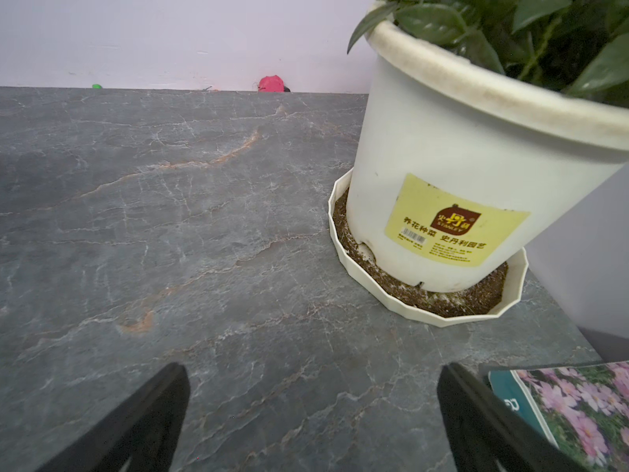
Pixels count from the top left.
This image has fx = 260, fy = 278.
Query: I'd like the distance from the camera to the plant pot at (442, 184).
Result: 13.6 centimeters
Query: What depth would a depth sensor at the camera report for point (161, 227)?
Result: 20.6 centimeters
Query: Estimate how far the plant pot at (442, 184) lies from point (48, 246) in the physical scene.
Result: 25.9 centimeters
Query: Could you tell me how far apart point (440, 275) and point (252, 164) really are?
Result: 19.8 centimeters
